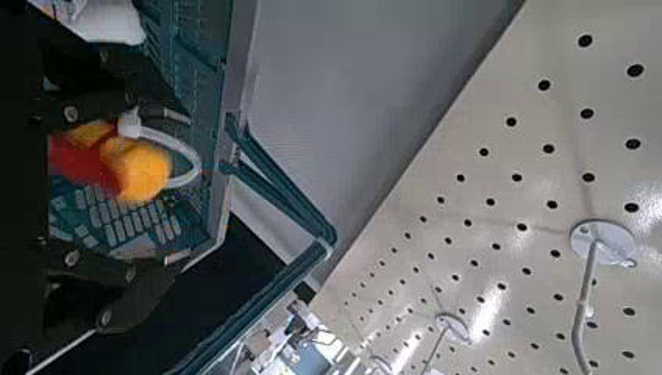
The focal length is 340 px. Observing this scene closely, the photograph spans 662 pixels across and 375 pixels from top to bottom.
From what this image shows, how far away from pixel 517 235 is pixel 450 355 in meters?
0.187

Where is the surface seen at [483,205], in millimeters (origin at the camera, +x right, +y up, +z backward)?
(118, -11, -265)

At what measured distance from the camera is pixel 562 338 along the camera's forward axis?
0.899 ft

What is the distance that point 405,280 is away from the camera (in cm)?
36.0

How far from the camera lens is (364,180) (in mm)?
380

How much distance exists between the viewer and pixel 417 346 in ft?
1.316

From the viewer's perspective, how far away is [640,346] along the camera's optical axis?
239 millimetres

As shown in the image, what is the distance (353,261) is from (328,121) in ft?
0.543

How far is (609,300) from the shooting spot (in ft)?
0.778

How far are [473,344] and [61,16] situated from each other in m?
0.434

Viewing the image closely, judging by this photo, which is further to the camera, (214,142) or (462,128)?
(214,142)

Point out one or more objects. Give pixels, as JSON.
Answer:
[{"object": "screwdriver", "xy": [103, 158]}, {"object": "crate floor", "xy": [117, 227]}]

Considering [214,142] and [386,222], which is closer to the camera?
[214,142]

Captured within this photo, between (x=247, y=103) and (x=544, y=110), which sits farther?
(x=247, y=103)

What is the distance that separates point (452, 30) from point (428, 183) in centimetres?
12.0

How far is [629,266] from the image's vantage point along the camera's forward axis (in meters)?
0.220

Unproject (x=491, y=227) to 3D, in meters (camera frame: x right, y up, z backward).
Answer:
(0.126, -0.029, -0.269)

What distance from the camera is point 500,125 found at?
0.230m
